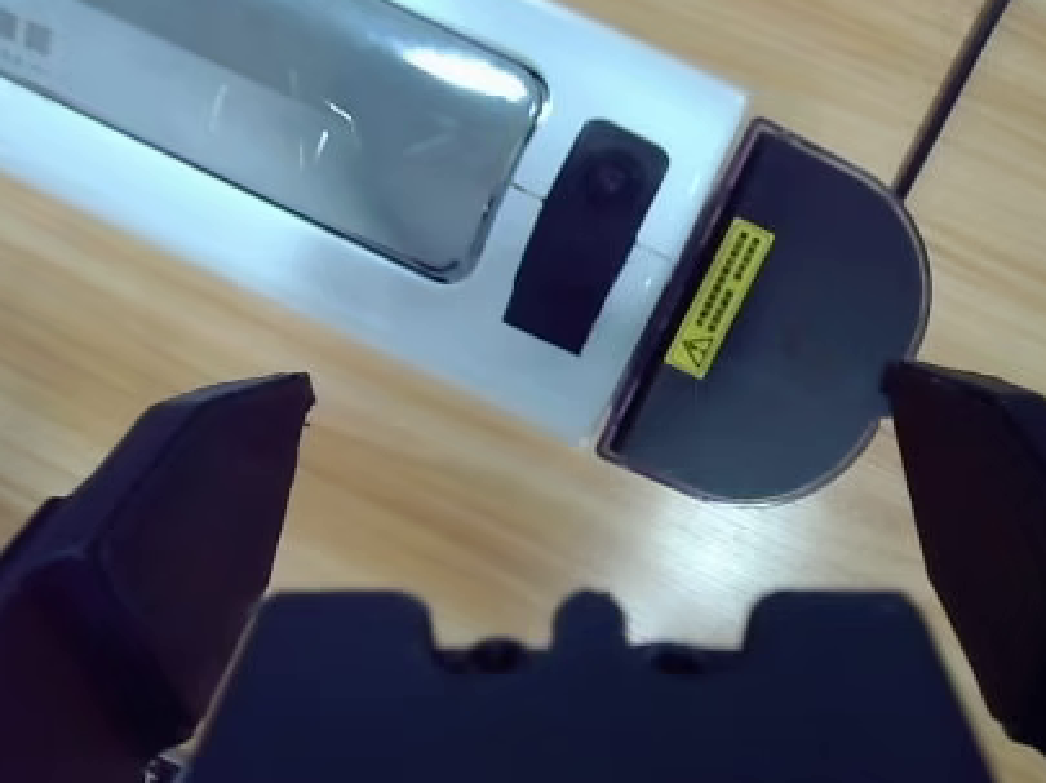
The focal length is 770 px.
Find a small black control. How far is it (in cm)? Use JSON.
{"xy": [610, 177], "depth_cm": 16.3}
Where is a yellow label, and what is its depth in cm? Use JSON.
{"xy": [742, 249], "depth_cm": 21.5}
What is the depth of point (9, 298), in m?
0.400
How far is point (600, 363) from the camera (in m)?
0.173
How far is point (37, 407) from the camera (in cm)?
40.5
